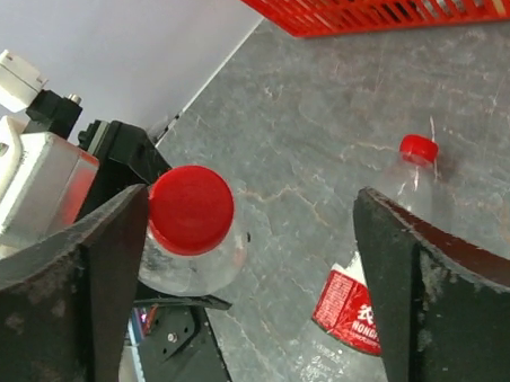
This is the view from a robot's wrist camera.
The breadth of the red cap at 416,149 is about 1.3 in.
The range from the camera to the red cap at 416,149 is 15.0 in.
